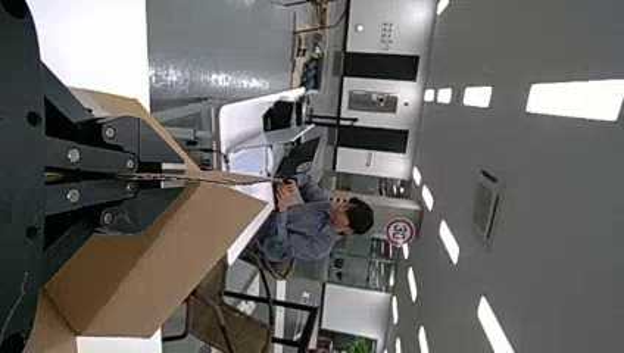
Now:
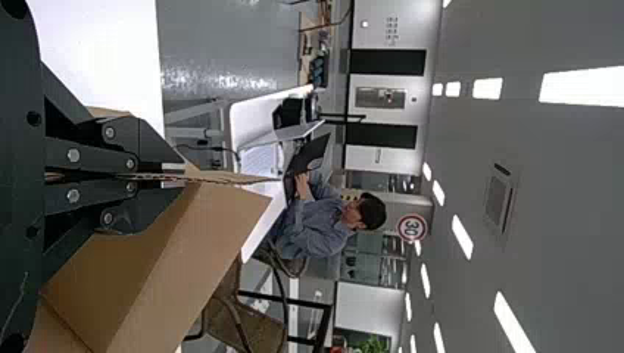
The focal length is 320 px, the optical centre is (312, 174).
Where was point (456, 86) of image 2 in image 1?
[448, 92]
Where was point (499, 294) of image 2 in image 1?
[483, 299]
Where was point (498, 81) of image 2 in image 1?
[487, 89]
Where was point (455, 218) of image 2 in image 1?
[443, 222]
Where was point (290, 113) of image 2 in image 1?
[281, 116]
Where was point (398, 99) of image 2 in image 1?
[390, 103]
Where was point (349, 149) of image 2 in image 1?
[340, 152]
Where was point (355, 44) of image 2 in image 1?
[349, 48]
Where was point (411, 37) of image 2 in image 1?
[405, 42]
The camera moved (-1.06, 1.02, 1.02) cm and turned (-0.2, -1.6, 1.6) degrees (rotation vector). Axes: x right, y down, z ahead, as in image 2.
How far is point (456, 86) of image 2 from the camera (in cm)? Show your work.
Same point in image 1: (448, 92)
Lens distortion: small
Without the rotation = (448, 92) rotated by (0.2, 1.6, -1.6) degrees = (456, 86)
Parallax in x = 456 - 456 = 0 px, too small to triangulate
Depth: about 633.1 cm
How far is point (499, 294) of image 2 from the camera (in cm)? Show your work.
Same point in image 1: (483, 299)
Lens distortion: small
Without the rotation = (483, 299) rotated by (0.2, 1.6, -1.6) degrees = (498, 295)
Parallax in x = 498 - 499 = -1 px, too small to triangulate
Depth: about 363.5 cm
